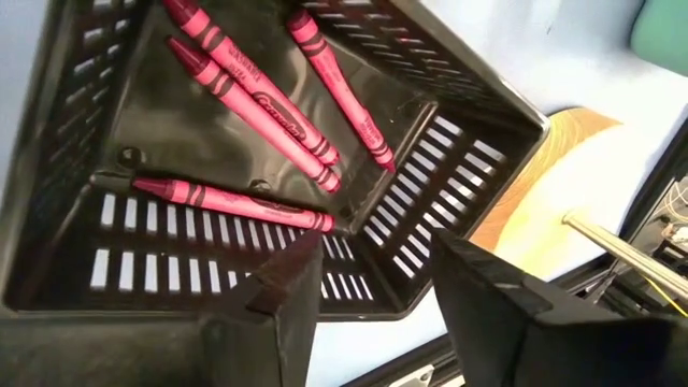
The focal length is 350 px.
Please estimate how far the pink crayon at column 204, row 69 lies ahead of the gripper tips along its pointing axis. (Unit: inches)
1.1
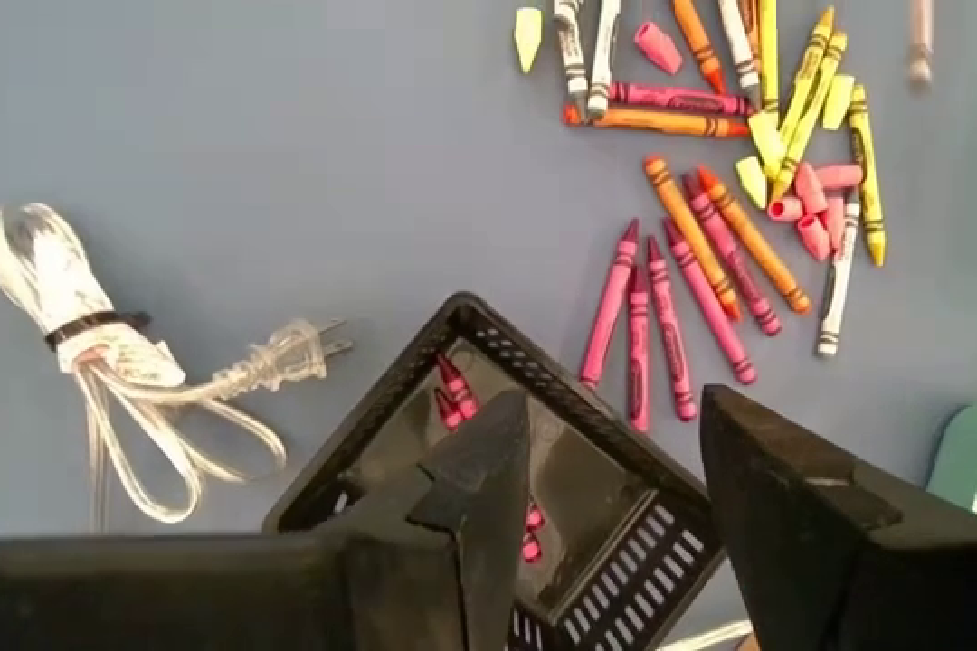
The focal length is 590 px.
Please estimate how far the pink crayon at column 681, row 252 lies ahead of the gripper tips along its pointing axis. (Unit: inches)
7.1
